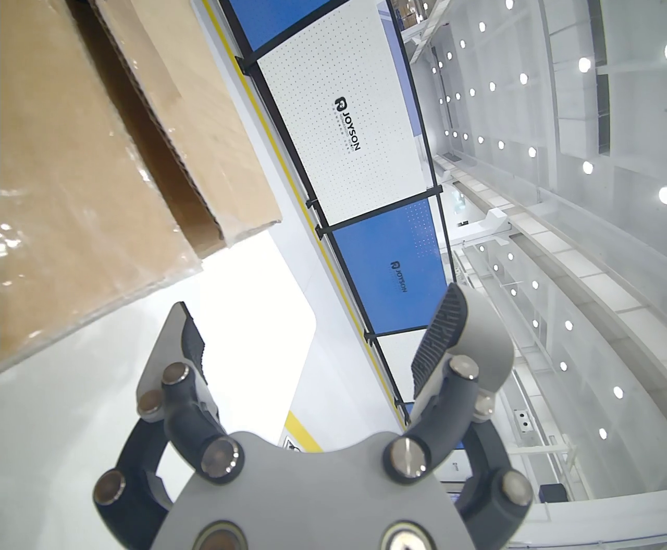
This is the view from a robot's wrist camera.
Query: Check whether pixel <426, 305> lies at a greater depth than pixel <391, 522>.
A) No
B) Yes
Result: B) Yes
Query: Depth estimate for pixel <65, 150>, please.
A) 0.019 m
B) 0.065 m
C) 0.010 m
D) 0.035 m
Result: B) 0.065 m
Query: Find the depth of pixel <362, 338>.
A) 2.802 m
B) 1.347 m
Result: A) 2.802 m
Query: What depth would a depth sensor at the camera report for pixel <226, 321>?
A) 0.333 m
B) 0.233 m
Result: A) 0.333 m
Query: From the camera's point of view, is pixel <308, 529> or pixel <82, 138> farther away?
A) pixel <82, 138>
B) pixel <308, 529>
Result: A) pixel <82, 138>
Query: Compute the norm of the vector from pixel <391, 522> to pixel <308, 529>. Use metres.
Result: 0.016 m
